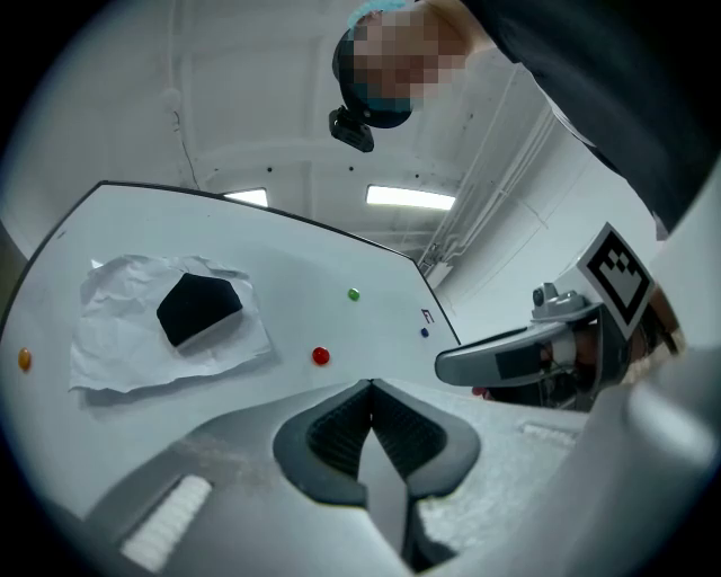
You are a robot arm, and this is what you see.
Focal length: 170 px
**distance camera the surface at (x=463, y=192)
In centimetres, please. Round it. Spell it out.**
two hundred twenty-two centimetres

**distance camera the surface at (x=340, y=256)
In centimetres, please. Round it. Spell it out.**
forty-eight centimetres

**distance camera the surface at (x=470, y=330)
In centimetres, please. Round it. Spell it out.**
three hundred eighteen centimetres

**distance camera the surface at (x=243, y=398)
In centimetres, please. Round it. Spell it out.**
seventeen centimetres

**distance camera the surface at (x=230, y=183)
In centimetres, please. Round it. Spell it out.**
one hundred sixty centimetres

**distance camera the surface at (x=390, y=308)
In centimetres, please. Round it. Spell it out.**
forty-seven centimetres

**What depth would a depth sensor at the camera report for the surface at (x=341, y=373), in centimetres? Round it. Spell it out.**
twenty-seven centimetres

